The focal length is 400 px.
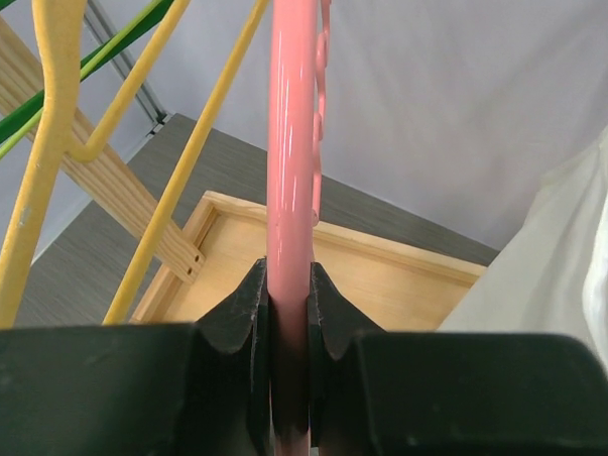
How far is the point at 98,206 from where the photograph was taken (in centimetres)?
70.7

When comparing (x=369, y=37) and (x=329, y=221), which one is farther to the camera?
(x=329, y=221)

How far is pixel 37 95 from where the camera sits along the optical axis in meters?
0.279

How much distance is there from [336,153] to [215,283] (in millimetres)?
268

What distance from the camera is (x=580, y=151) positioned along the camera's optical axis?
1.207ft

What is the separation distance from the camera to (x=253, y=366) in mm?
65

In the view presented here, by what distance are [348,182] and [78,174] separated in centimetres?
40.0

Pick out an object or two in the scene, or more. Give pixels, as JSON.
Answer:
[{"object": "pink hanger", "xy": [289, 133]}]

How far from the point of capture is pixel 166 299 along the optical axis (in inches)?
22.69

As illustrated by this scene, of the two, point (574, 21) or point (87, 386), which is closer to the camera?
point (87, 386)

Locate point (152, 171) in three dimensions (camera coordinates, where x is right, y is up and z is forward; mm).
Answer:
(-282, 106, 729)

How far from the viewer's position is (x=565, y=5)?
28.2cm

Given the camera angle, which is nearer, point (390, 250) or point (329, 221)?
point (390, 250)

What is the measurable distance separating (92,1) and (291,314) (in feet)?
2.348

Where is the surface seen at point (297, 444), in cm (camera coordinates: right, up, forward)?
(-0.2, -5.8, 10.5)

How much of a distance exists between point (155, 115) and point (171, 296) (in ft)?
1.389

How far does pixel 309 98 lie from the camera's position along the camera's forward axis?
0.105m

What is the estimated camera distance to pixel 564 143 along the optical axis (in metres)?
0.371
